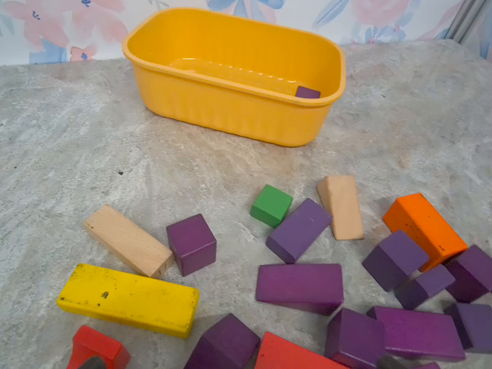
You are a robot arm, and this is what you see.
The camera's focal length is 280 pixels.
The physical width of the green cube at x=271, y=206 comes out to 29 millimetres.
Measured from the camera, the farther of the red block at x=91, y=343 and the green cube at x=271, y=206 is the green cube.
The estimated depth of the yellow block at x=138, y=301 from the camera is 190 millimetres.
